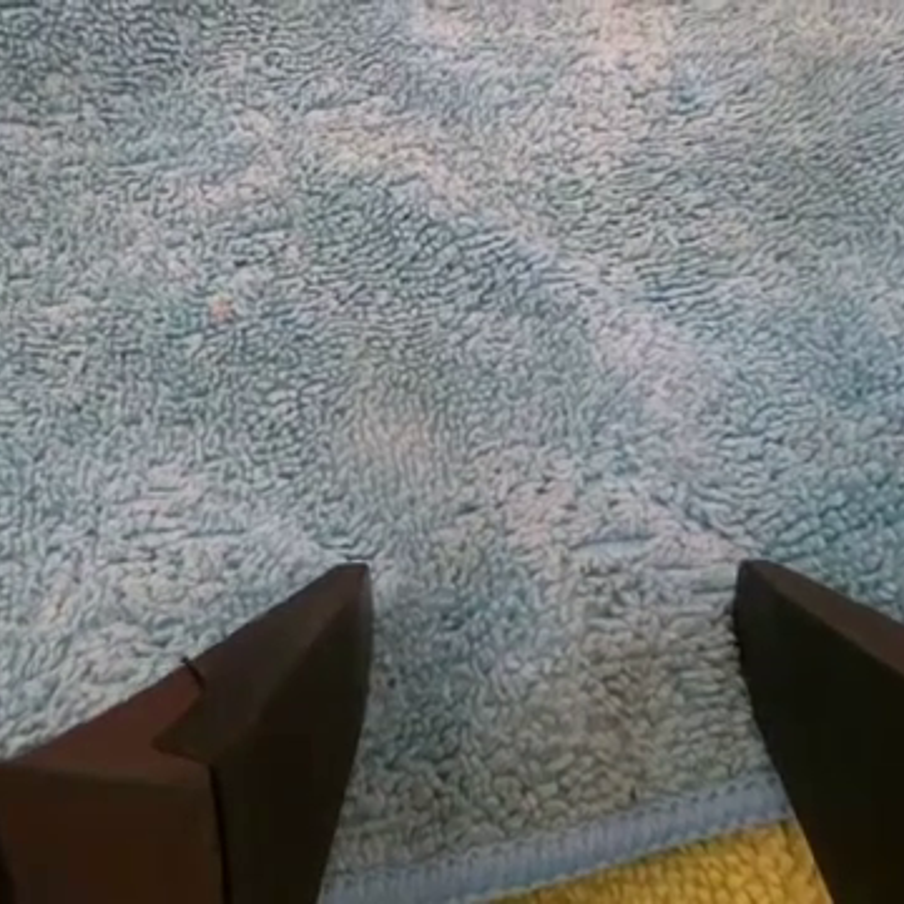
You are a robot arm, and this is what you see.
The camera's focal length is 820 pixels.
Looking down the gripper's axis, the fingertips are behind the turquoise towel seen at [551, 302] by 5cm.
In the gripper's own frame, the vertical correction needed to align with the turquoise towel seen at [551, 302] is 3cm up.
